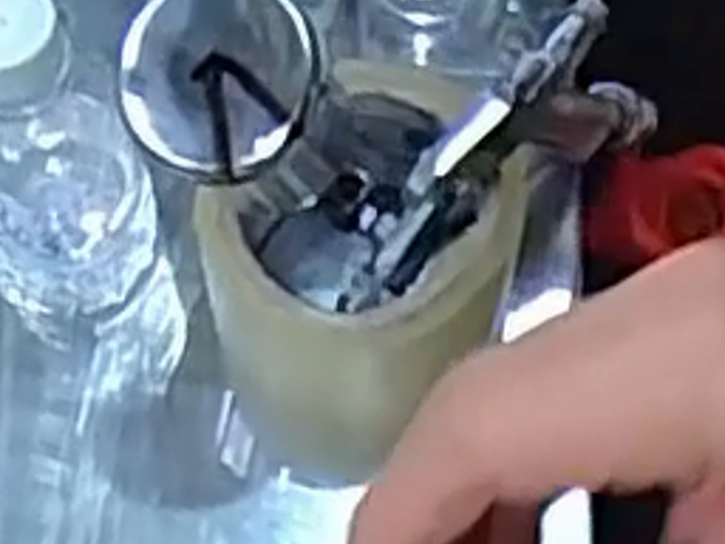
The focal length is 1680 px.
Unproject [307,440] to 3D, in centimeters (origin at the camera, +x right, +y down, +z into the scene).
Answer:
(-1.8, 5.5, 55.6)

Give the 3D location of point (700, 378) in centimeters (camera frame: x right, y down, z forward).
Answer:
(5.5, 1.7, 27.7)

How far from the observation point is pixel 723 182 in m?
0.677

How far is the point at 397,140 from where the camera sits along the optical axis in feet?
1.825

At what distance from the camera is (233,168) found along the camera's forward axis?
17.09 inches

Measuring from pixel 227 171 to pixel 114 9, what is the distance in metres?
0.212

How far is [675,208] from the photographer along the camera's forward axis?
68.1 cm

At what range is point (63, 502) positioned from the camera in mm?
547

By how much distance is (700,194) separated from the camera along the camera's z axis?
68.2 centimetres

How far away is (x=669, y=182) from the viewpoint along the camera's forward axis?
2.233ft

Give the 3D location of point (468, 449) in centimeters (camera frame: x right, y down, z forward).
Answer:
(1.8, 3.0, 28.7)

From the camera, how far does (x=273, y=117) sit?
0.431 meters

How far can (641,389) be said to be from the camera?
0.278 m
